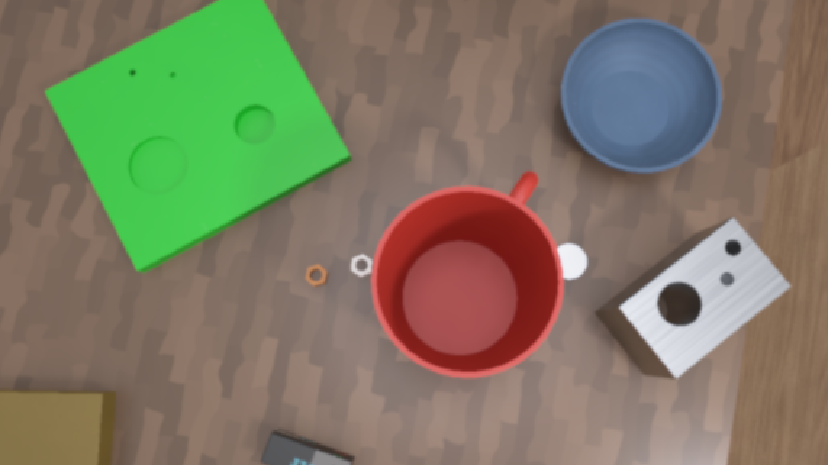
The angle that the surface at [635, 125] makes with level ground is 0 deg.
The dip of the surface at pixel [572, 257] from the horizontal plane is 0 deg.
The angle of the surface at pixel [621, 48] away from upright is 51 deg.
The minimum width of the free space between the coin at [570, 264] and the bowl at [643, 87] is 5 centimeters.
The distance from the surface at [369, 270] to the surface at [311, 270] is 4 centimeters.
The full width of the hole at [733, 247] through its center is 1 centimeter.
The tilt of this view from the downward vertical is 10 deg.
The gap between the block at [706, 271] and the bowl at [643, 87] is 4 centimeters.
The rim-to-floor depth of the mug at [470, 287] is 11 centimeters.
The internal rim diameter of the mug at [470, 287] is 9 centimeters.
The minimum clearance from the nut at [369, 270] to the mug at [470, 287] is 2 centimeters.
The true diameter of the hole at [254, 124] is 3 centimeters.
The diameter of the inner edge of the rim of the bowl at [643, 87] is 10 centimeters.
